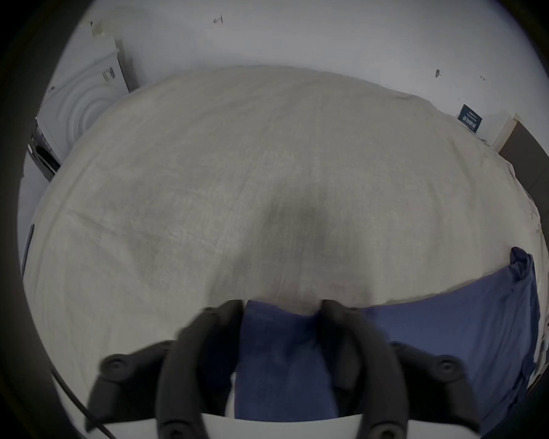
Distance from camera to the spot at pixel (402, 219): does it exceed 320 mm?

no

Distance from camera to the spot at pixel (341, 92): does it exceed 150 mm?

yes

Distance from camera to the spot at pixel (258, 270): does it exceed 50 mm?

yes

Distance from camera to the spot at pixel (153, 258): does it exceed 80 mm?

yes

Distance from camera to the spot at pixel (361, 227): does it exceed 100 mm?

yes

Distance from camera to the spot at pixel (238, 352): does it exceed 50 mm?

yes

